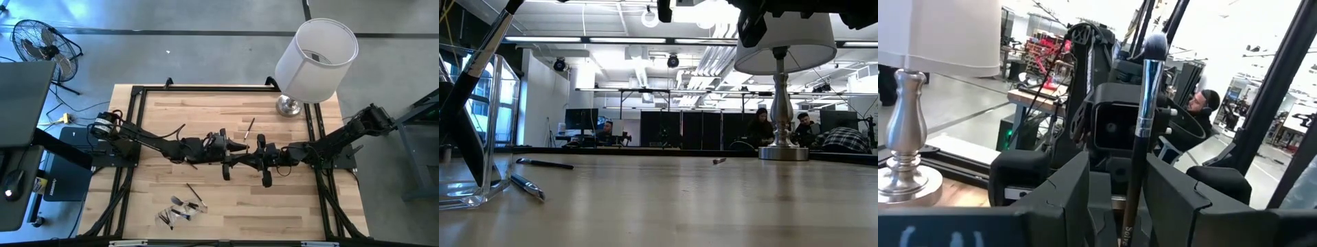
[INFO] shift to point the gripper at the brush at column 1142, row 124: right: 0.8 cm, then up: 2.4 cm
